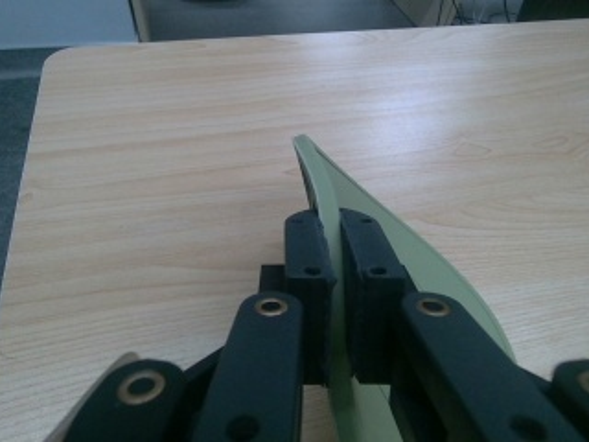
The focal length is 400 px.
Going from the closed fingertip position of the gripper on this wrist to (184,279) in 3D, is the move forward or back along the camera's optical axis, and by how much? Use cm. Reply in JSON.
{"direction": "forward", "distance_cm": 9.4}

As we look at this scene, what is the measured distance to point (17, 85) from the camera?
128.9cm

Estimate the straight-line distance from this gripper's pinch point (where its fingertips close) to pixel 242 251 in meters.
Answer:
0.115

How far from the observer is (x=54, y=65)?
31.9 cm

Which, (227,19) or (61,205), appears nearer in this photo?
(61,205)

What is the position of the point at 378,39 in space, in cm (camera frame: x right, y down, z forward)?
(8.2, -17.9, 39.4)

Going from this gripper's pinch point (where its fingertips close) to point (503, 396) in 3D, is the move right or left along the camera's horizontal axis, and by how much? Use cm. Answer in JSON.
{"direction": "right", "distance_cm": 1.9}

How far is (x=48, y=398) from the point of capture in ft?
0.546

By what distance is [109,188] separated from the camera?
242 millimetres

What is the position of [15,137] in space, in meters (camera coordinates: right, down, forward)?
(-0.814, -0.244, 1.143)

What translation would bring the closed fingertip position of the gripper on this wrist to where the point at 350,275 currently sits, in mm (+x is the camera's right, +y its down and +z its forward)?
(5, 4, -27)

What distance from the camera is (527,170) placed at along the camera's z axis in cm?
28.8

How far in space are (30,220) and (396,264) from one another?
0.726ft

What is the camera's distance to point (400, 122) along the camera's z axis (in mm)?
311

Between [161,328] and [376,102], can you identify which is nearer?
[161,328]

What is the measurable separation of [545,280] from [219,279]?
0.601 feet

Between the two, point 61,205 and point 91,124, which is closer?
point 61,205

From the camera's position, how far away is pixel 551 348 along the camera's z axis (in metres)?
0.202

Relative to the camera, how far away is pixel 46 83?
0.303 metres

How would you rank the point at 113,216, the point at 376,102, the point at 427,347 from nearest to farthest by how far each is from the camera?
the point at 427,347
the point at 113,216
the point at 376,102

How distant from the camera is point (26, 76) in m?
1.320

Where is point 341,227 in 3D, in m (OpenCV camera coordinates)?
(0.012, 0.002, 0.103)

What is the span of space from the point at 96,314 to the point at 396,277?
16.7 centimetres

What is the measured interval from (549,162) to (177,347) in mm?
285

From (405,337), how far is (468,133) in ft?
0.917

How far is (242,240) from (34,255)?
0.111m

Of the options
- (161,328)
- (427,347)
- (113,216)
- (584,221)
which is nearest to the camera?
(427,347)
